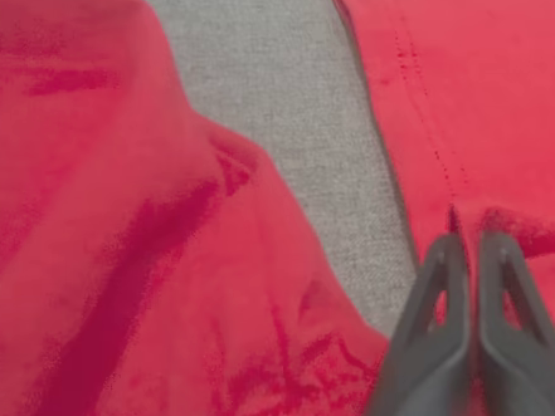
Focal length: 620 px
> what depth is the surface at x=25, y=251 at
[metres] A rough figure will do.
about 0.11 m
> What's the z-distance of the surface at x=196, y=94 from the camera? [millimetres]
about 197 mm
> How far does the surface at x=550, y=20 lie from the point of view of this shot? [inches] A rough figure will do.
about 8 in
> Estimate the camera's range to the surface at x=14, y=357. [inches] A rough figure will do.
about 4 in
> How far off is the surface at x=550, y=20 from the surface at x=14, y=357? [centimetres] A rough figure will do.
about 19 cm
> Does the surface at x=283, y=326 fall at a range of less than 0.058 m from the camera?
no
